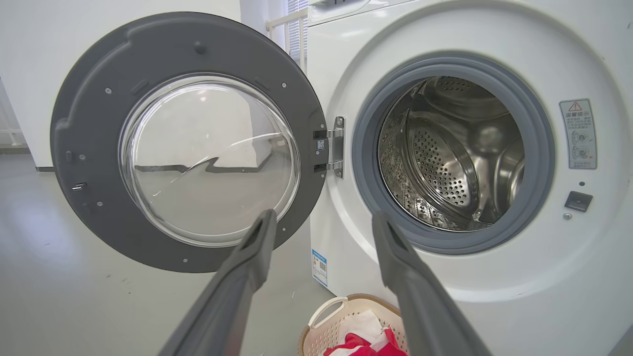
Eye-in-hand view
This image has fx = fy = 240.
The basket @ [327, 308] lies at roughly 50 cm from the camera.
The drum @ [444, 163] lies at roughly 67 cm from the camera.
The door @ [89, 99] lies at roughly 31 cm from the camera.
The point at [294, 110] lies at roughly 44 cm from the camera.
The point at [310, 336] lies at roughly 45 cm from the camera.
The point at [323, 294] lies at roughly 70 cm from the camera.
